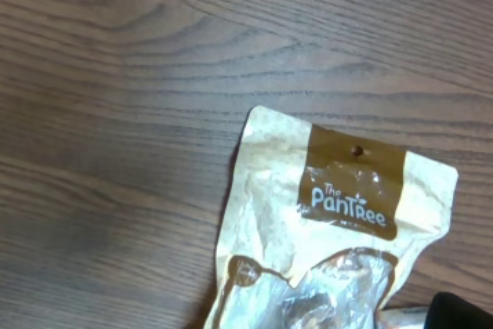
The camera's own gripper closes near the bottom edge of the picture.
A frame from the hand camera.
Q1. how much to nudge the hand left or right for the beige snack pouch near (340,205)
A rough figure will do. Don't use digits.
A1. right by four inches

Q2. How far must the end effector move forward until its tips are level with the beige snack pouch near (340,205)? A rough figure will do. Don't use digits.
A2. seven inches

